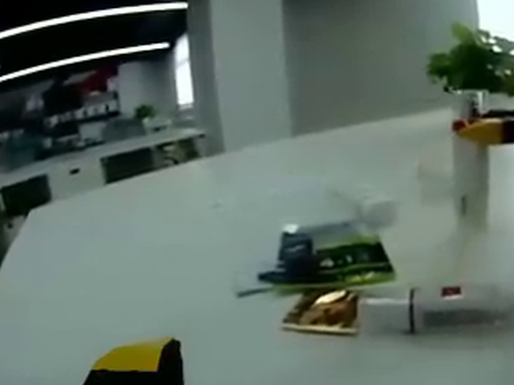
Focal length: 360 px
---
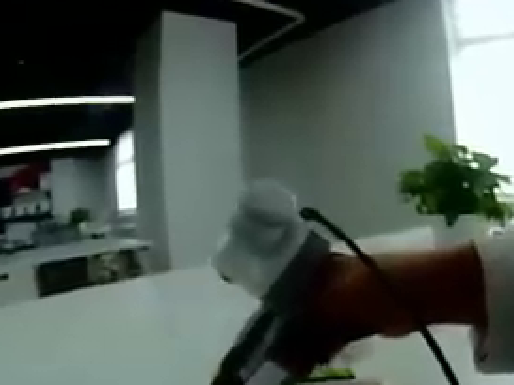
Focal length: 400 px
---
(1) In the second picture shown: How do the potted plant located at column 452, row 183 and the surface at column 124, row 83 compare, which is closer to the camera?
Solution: the potted plant located at column 452, row 183
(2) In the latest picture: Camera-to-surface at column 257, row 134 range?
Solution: 421.8 centimeters
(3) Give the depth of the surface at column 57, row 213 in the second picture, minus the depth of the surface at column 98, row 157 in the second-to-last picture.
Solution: 263.2 centimeters
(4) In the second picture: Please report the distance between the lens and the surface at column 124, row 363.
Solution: 50.2 centimeters
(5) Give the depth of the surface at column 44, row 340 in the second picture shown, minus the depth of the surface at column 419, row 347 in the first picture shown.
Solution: 39.6 centimeters
